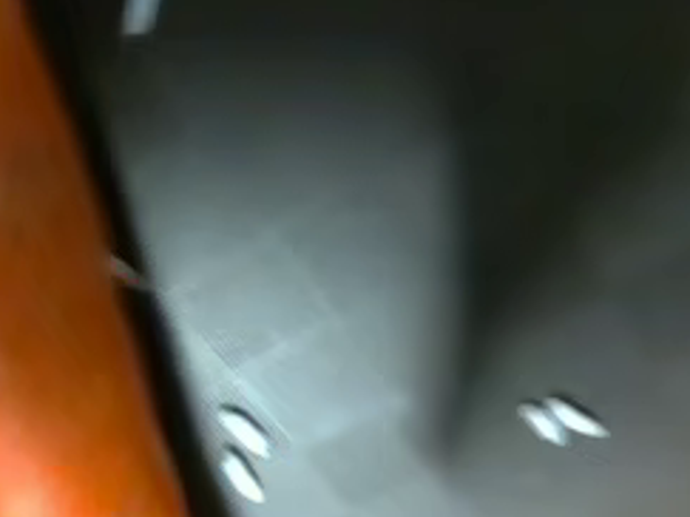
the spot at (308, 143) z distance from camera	8.4 cm.
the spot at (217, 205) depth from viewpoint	8.6 cm.
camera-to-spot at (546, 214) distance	9.1 cm.
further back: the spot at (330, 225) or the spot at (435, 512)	The spot at (435, 512).
